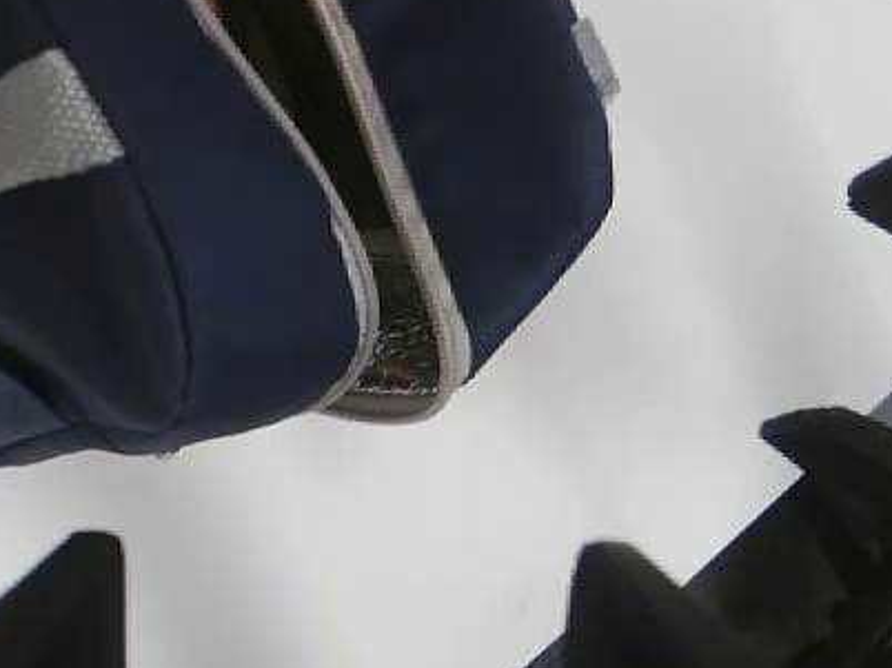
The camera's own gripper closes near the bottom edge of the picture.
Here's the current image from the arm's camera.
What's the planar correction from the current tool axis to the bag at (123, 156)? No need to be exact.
Left 34 mm, then up 43 mm

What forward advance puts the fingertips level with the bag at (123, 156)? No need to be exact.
59 mm

